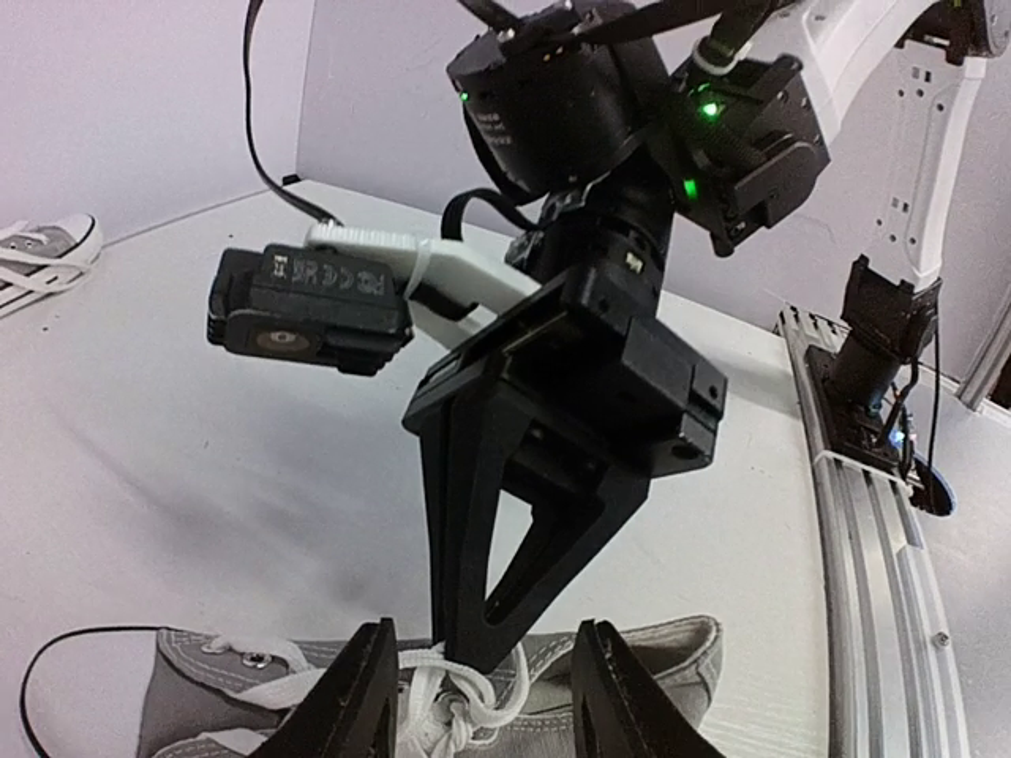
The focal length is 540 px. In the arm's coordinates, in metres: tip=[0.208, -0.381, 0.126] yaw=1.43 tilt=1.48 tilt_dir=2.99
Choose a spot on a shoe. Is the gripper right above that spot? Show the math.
Shoe: pixel (111, 694)
Spot straight below the gripper: (453, 743)
Error right in the picture ≈ -0.134 m
Error up in the picture ≈ 0.008 m
Picture right, in the arm's axes = (cos(yaw), sin(yaw)) = (cos(1.43), sin(1.43)) = (0.140, 0.990)
Picture up, in the arm's axes = (-sin(yaw), cos(yaw)) = (-0.990, 0.140)
Move = error right · picture right + error up · picture up = -0.134 · (0.140, 0.990) + 0.008 · (-0.990, 0.140) = (-0.027, -0.132) m
Target = tip + move = (0.208, -0.381) + (-0.027, -0.132) = (0.181, -0.513) m
Distance to move = √((-0.027)² + (-0.132)²) = 0.135 m
Lined up (within 0.02 m)? 0.135 ≥ 0.02, so no
